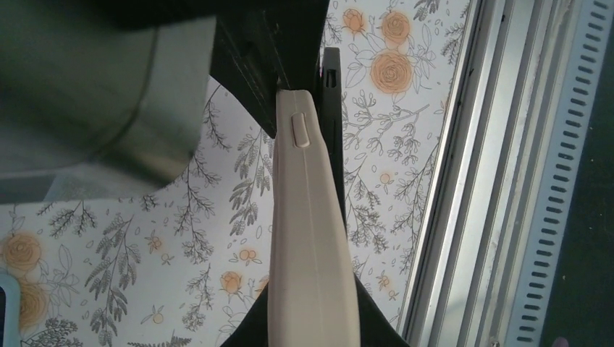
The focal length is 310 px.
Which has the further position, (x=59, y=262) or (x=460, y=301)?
(x=460, y=301)

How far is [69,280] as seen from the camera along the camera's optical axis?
0.809 ft

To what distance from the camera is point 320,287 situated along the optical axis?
0.048 metres

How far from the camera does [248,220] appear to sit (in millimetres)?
267

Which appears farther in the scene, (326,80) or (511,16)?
(511,16)

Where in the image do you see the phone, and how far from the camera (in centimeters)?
(333, 108), 10.0 centimeters

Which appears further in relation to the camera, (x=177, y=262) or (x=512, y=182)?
(x=512, y=182)

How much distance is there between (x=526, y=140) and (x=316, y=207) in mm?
325

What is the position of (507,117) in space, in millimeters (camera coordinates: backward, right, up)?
(-300, 193, 53)

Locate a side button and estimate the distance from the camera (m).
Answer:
(299, 130), 0.076 m

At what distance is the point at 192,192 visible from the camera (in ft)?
0.849

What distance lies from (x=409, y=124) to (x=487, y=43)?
0.360 feet

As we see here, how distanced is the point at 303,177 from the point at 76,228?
0.261 m

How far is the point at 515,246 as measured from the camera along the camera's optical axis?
305 mm

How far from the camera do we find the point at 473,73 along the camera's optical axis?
294 millimetres

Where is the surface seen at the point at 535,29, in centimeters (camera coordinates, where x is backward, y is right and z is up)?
(-30.0, 22.0, 13.9)

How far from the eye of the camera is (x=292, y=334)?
44 mm

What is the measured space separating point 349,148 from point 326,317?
0.239 m

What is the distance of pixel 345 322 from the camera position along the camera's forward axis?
4.5cm
